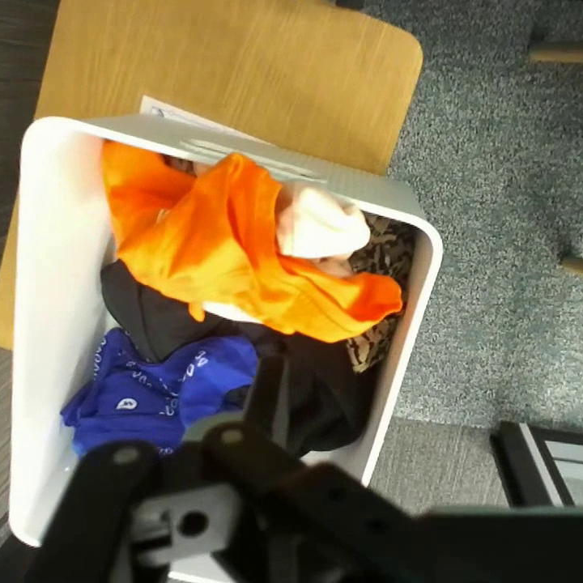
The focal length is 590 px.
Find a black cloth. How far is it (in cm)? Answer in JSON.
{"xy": [317, 397], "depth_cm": 50.0}
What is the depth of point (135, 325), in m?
0.532
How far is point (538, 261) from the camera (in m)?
1.228
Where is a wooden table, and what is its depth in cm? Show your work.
Position in the image: (253, 74)
Edges: (53, 37), (411, 97)
Span in the image = √((411 - 53)² + (97 - 37)²) = 363 px
Physical span ≈ 32.4 cm
Depth = focal length · physical span / span in the image = 590 · 32.4 / 363 = 52.7 cm
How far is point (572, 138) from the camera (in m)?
1.141
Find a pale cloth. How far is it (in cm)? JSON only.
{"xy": [321, 227], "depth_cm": 36.5}
